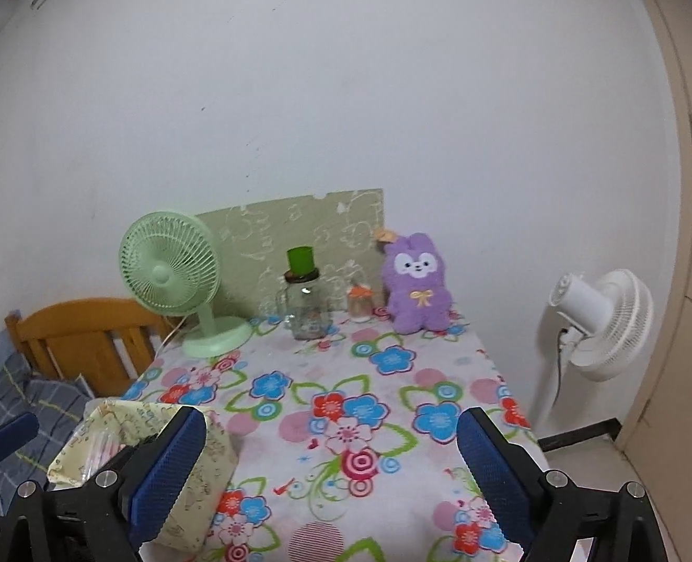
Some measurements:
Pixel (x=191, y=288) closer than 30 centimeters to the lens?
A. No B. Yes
A. No
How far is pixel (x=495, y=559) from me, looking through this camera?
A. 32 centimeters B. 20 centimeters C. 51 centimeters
B. 20 centimeters
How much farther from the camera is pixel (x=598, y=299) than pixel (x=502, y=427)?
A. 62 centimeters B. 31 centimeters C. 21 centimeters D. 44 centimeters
C. 21 centimeters
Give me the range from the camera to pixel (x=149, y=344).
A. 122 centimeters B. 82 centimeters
B. 82 centimeters
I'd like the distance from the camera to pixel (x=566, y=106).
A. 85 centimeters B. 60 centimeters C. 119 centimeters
B. 60 centimeters
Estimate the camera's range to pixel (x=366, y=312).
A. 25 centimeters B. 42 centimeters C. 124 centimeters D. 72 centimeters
D. 72 centimeters
